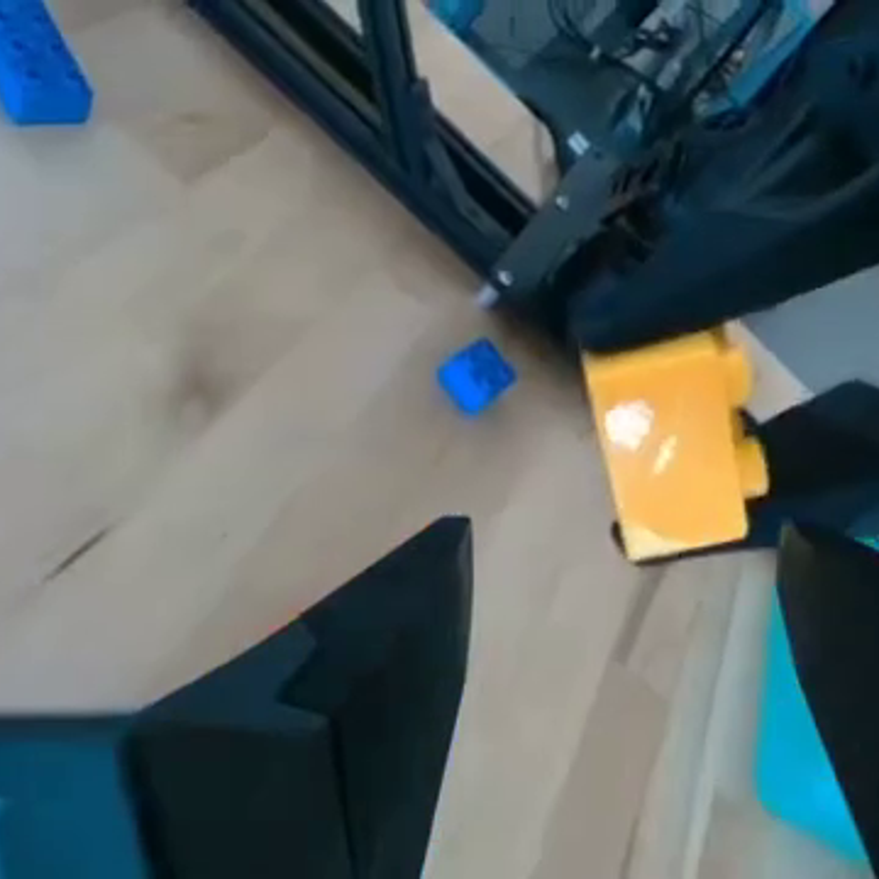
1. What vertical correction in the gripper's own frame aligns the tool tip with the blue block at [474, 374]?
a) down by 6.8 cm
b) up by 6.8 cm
a)
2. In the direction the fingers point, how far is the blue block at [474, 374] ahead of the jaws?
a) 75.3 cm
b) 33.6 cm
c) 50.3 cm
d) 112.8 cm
b)
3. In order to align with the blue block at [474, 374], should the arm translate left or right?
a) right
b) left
b)
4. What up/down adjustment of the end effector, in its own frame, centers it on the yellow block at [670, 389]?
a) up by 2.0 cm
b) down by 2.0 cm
a)
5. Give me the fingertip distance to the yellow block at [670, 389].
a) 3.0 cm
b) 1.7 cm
a)
